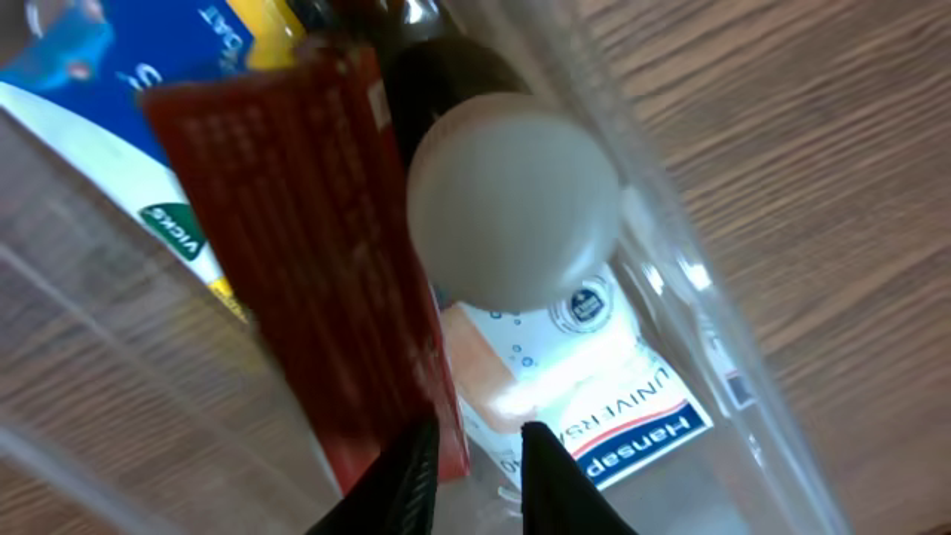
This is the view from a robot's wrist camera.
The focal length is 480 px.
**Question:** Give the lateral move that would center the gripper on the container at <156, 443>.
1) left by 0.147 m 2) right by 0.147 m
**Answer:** 1

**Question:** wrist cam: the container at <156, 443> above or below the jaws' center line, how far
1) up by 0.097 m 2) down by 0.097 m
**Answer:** 2

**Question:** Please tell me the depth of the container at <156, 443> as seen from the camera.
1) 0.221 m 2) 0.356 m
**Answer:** 1

